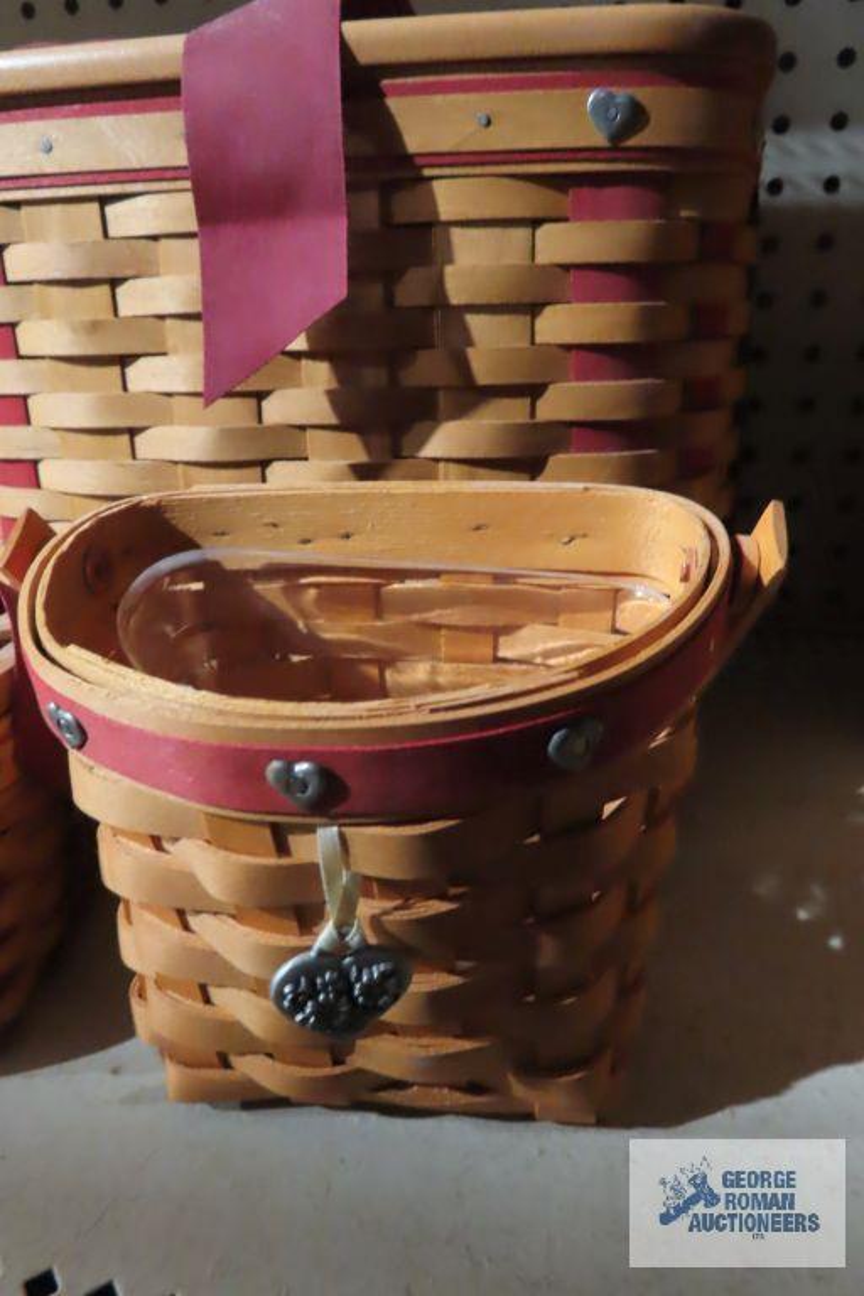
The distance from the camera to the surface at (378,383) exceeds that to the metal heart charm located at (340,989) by 97 mm.
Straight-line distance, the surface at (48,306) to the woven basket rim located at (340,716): 200 mm.
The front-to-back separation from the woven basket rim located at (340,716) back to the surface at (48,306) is 133 mm.
